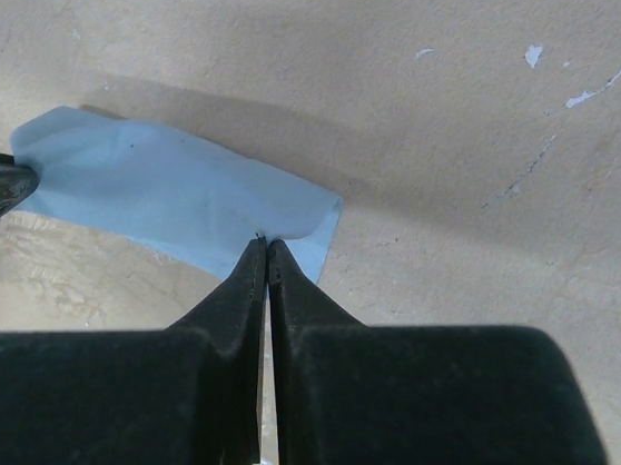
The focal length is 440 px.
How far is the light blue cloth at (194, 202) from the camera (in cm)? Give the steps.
True size ≈ 13.2 cm
Edges: (11, 139), (327, 248)
Apparent size = √((327 - 11)² + (248 - 139)²) = 334 px
Depth = focal length × true size / apparent size = 440 × 13.2 / 334 = 17.4 cm
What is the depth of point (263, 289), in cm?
10.7
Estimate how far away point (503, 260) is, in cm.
17.3
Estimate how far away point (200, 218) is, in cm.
16.1
